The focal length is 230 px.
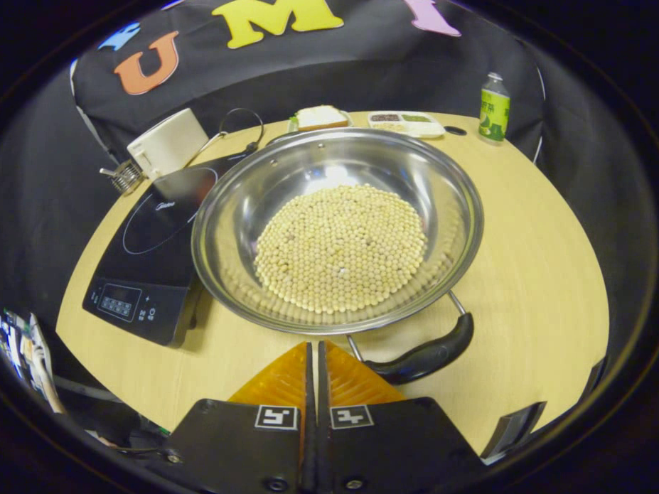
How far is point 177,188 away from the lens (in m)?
0.331

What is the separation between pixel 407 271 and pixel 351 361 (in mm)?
122

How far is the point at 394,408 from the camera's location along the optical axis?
0.063 m

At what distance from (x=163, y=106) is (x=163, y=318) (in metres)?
0.867

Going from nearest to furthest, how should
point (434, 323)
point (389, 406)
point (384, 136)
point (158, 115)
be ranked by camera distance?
point (389, 406) → point (434, 323) → point (384, 136) → point (158, 115)

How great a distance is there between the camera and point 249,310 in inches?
6.34

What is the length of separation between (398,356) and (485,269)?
14.3 centimetres

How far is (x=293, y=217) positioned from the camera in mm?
272

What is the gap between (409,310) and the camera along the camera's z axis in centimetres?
13.2

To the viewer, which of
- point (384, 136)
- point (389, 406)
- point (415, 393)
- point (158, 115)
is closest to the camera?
point (389, 406)

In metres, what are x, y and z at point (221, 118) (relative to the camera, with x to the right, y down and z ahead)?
(-0.364, -0.519, 0.620)

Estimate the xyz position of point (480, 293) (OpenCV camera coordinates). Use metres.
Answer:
(0.159, 0.053, 0.197)

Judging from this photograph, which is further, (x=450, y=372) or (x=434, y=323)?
(x=434, y=323)

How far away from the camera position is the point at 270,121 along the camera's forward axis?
0.663 meters

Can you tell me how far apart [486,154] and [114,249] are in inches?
28.27

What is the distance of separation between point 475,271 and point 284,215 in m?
0.236

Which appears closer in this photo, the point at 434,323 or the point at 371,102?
the point at 434,323

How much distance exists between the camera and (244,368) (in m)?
0.185

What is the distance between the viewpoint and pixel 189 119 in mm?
479

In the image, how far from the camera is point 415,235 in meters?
0.230

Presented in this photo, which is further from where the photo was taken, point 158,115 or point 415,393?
point 158,115

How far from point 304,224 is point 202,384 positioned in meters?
0.236

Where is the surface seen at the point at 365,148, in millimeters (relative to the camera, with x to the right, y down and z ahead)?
(48, -145, 274)
